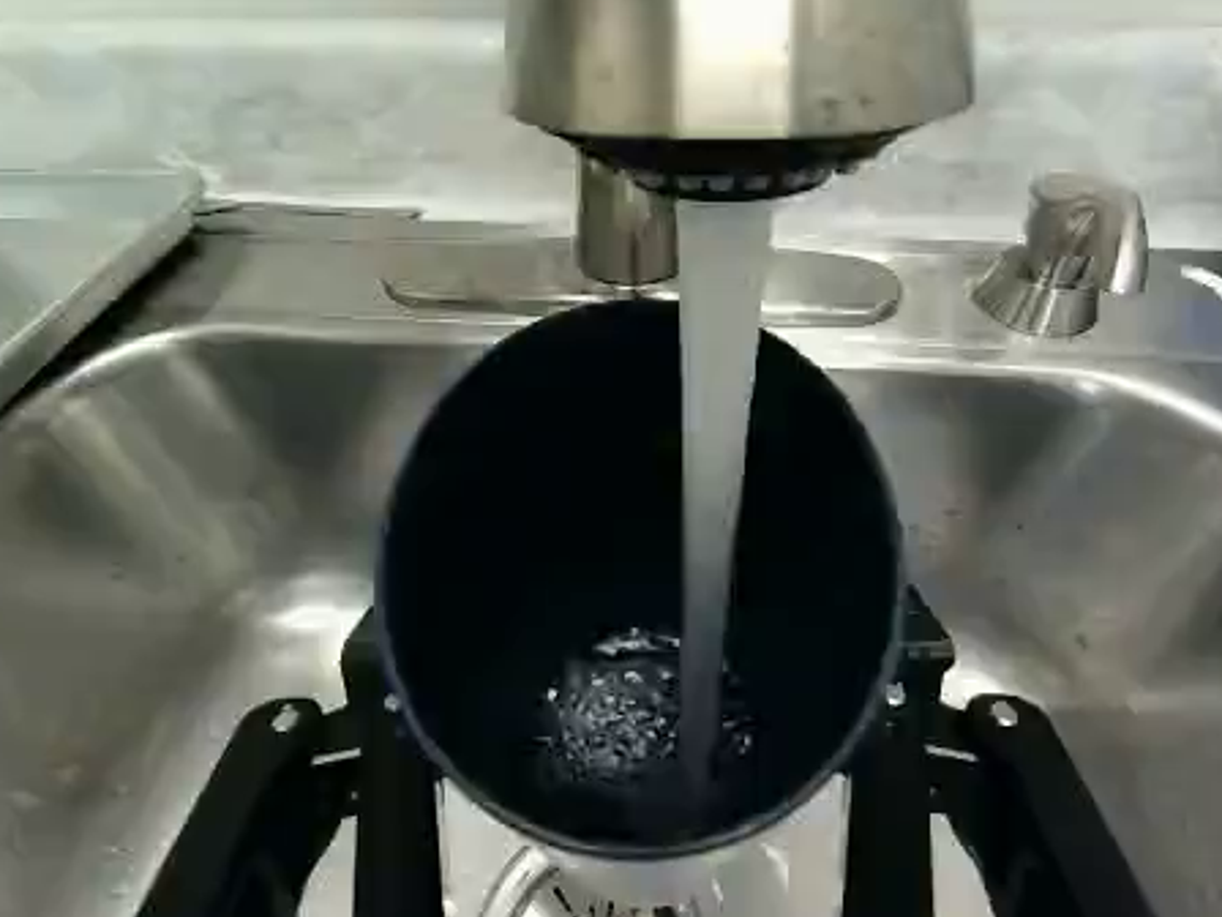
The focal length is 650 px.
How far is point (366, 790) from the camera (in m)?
0.107
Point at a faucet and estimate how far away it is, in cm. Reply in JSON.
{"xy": [1084, 249], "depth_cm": 27.5}
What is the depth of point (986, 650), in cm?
37.4
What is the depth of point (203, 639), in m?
0.377
